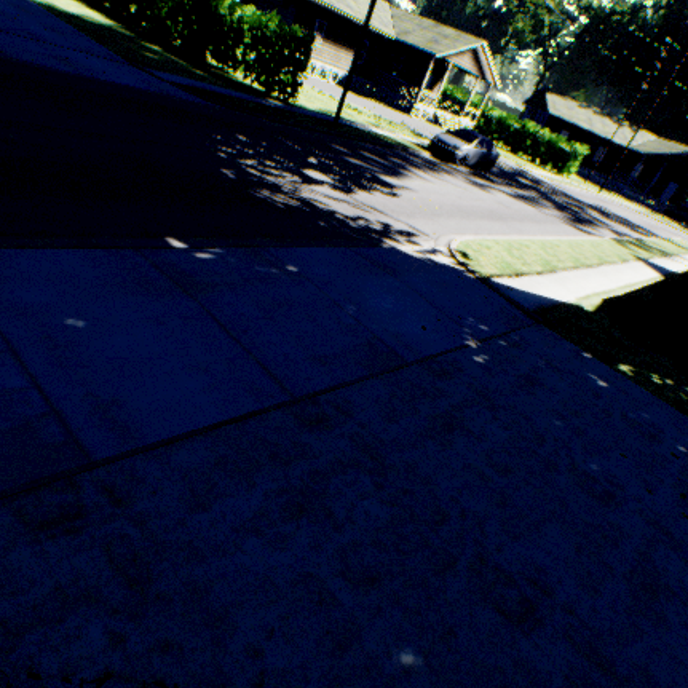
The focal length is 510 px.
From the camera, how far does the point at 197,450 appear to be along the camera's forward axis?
418 centimetres

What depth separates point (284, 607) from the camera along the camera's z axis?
10.6 ft

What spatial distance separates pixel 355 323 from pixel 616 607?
14.9ft

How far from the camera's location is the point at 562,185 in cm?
4163

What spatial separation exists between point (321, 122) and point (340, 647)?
72.5 ft

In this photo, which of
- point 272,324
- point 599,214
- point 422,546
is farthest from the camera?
point 599,214

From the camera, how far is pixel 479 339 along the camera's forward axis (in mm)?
8528

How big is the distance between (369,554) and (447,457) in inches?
71.0

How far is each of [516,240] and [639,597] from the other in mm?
13112

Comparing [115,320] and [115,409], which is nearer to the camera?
[115,409]

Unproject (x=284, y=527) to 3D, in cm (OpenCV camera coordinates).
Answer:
(-46, 143, 381)

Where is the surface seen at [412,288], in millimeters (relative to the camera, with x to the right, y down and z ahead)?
(1217, -951, 9230)

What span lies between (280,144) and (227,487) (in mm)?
13828

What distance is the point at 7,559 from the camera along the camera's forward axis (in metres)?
2.89

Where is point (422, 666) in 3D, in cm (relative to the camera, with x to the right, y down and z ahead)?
(53, 216, 321)

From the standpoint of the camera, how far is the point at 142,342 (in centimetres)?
510

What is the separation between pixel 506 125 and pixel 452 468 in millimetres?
54582

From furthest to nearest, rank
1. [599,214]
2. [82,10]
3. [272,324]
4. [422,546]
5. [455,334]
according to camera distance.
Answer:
[599,214], [82,10], [455,334], [272,324], [422,546]

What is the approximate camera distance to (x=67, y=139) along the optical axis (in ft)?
31.2

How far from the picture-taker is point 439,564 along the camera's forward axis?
13.3ft

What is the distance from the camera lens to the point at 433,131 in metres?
40.2

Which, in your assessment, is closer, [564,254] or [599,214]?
[564,254]

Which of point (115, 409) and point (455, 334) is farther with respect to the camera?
point (455, 334)
